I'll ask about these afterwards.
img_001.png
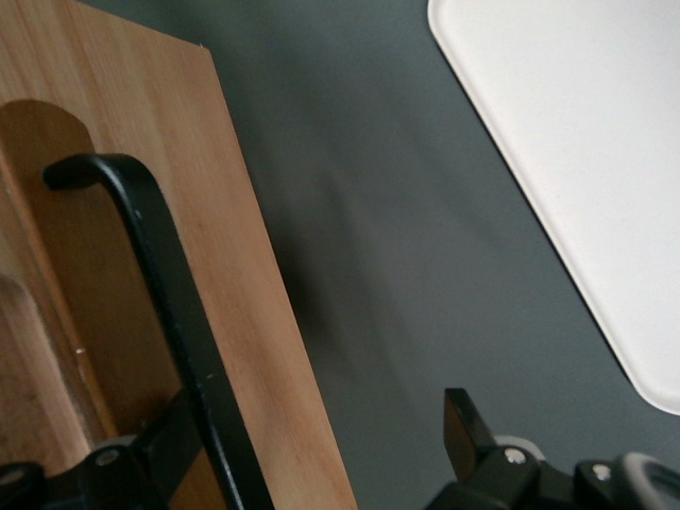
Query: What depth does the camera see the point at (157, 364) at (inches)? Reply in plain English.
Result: The camera is 5.5 inches from the point at (157, 364).
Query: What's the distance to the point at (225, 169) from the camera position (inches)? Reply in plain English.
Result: About 9.0 inches.
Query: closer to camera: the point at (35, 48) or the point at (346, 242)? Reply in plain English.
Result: Looks like the point at (35, 48).
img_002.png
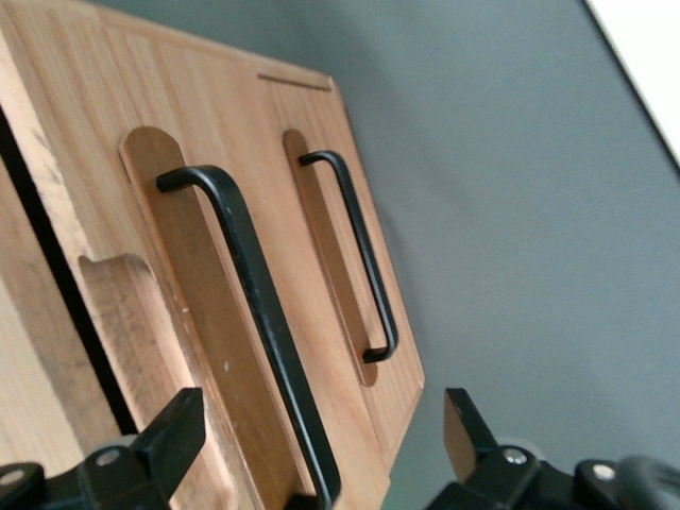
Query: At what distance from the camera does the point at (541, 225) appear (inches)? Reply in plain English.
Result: Around 14.5 inches.
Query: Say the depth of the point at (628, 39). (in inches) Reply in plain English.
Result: Approximately 12.1 inches.
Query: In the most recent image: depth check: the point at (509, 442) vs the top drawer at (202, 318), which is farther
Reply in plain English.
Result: The point at (509, 442) is more distant.
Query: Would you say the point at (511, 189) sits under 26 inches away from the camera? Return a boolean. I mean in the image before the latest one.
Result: true
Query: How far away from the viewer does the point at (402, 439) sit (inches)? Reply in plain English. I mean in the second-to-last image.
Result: Around 16.6 inches.
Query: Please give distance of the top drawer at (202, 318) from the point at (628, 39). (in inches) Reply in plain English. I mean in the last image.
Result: About 14.2 inches.
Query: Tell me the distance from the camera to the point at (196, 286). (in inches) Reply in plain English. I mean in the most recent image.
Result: The camera is 6.6 inches from the point at (196, 286).
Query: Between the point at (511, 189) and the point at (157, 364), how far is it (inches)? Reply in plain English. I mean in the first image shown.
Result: Straight line: 11.3 inches.
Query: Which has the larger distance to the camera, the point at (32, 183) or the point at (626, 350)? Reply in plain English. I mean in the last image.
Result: My answer is the point at (626, 350).
